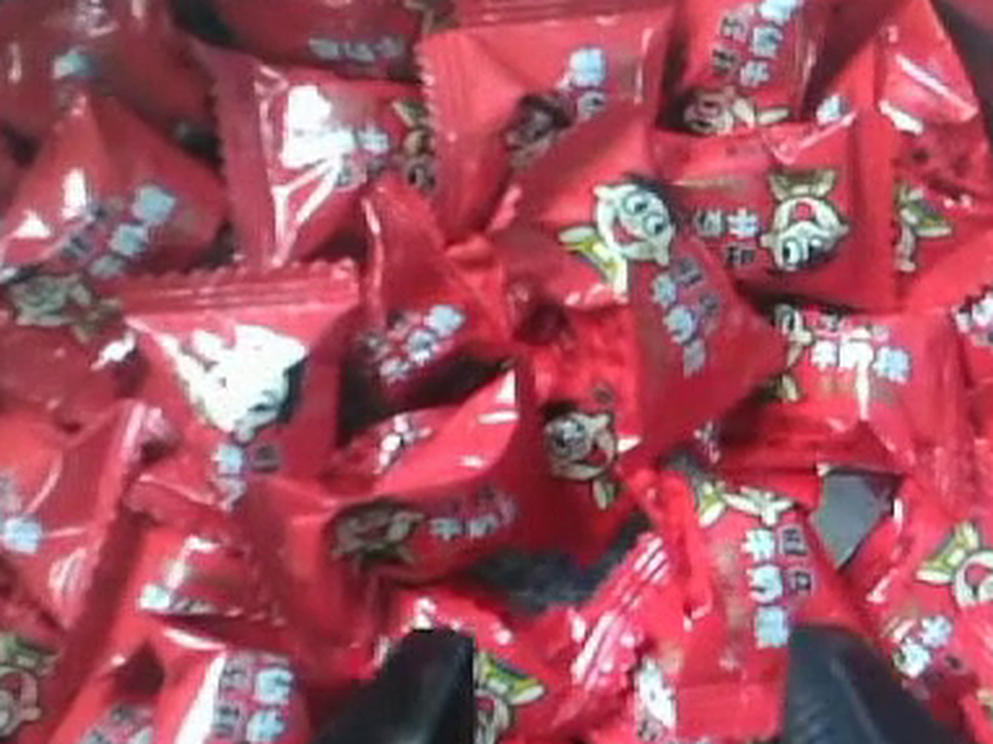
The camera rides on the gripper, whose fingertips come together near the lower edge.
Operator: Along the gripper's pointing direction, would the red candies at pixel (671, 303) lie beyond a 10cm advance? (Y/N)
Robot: N
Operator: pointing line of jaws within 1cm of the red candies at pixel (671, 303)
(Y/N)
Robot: N
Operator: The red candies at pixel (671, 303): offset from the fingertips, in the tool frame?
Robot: right: 0.5cm, up: 2.5cm, forward: 5.0cm
